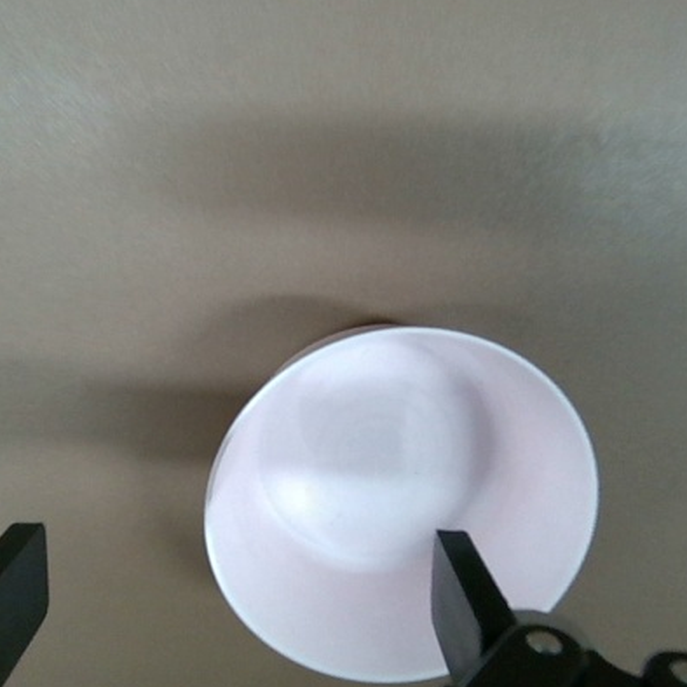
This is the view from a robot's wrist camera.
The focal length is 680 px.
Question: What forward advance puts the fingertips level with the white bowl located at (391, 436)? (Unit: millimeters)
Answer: 73

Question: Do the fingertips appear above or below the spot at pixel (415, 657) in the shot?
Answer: above

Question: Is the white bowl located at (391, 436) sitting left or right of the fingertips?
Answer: right

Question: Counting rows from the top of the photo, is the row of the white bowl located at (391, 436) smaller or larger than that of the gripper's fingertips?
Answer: smaller

